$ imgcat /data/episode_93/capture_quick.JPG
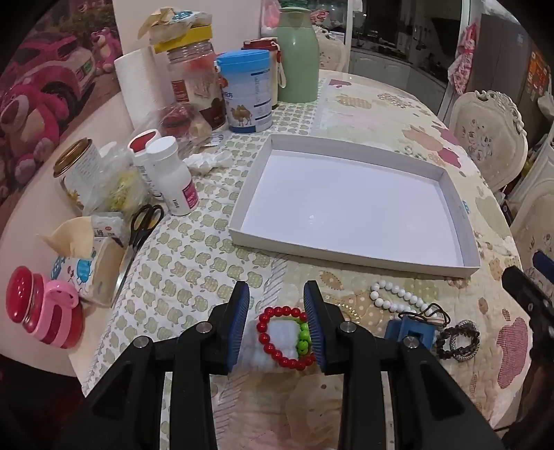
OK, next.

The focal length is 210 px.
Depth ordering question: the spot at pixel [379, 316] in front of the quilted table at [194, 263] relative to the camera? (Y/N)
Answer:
Y
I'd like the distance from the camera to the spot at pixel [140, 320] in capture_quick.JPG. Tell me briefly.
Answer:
19.9cm, roughly.
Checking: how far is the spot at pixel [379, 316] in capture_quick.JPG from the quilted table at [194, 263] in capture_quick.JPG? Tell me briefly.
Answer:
They're about 22.0cm apart.
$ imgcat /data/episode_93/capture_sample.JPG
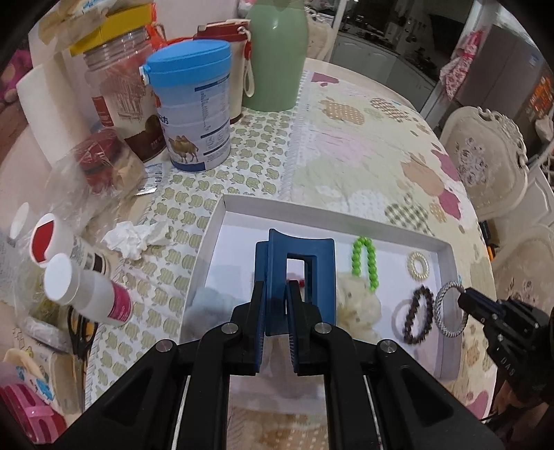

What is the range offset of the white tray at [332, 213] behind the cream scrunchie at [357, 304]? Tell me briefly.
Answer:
by 5.0cm
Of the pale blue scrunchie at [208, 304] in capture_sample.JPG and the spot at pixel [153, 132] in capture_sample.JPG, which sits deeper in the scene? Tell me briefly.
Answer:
The spot at pixel [153, 132] in capture_sample.JPG is more distant.
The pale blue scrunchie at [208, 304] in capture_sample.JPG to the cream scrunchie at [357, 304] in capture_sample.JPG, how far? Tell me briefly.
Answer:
roughly 14.0cm
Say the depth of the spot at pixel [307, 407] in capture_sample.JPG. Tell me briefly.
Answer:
It's roughly 16.4cm from the lens.
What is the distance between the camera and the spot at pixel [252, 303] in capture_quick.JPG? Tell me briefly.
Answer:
21.6cm, roughly.
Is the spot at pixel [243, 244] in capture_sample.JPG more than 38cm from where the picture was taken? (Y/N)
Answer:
N
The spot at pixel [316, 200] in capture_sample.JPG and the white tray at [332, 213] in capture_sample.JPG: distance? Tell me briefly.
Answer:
It's about 5.1cm.
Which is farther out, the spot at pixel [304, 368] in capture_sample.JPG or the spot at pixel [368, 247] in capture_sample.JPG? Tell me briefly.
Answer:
The farther one is the spot at pixel [368, 247] in capture_sample.JPG.
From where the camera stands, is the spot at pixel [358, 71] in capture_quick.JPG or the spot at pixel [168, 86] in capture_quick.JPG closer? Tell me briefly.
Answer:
The spot at pixel [168, 86] in capture_quick.JPG is closest.
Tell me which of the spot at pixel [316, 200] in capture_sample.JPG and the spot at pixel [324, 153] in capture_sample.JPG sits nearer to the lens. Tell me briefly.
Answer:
Should be the spot at pixel [316, 200] in capture_sample.JPG.
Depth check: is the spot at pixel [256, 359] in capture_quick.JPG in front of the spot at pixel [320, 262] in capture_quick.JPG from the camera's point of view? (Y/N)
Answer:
Y
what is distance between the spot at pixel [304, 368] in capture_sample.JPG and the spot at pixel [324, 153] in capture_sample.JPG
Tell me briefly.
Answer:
Best guess: 33.1cm.
